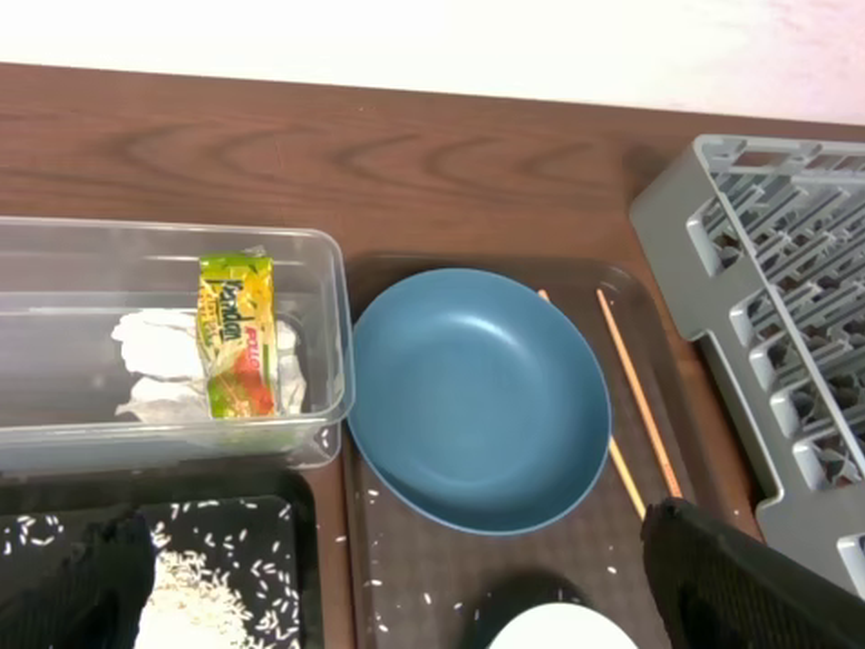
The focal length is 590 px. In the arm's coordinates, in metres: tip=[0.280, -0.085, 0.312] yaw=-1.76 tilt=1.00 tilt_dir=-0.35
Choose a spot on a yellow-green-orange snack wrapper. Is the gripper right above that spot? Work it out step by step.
Yellow-green-orange snack wrapper: pixel (234, 301)
Spot straight below the gripper: (264, 626)
Offset right in the picture ≈ -0.044 m
Offset up in the picture ≈ 0.183 m
Picture right, in the arm's axes = (cos(yaw), sin(yaw)) = (cos(-1.76), sin(-1.76)) = (-0.188, -0.982)
Picture up, in the arm's axes = (-sin(yaw), cos(yaw)) = (0.982, -0.188)
Move = offset right * picture right + offset up * picture up = -0.044 * (-0.188, -0.982) + 0.183 * (0.982, -0.188) = (0.188, 0.009) m
Target = tip + move = (0.280, -0.085) + (0.188, 0.009) = (0.468, -0.076) m
Length of the move = sqrt(0.188^2 + 0.009^2) = 0.188 m
Lined up (within 0.02 m)? 0.188 >= 0.02, so no
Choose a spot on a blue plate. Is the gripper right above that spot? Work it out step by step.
Blue plate: pixel (481, 416)
Spot straight below the gripper: (264, 626)
Offset right in the picture ≈ 0.149 m
Offset up in the picture ≈ 0.150 m
Picture right, in the arm's axes = (cos(yaw), sin(yaw)) = (cos(-1.76), sin(-1.76)) = (-0.188, -0.982)
Picture up, in the arm's axes = (-sin(yaw), cos(yaw)) = (0.982, -0.188)
Move = offset right * picture right + offset up * picture up = 0.149 * (-0.188, -0.982) + 0.150 * (0.982, -0.188) = (0.119, -0.175) m
Target = tip + move = (0.280, -0.085) + (0.119, -0.175) = (0.399, -0.260) m
Length of the move = sqrt(0.119^2 + (-0.175)^2) = 0.212 m
Lined up (within 0.02 m)? 0.212 >= 0.02, so no
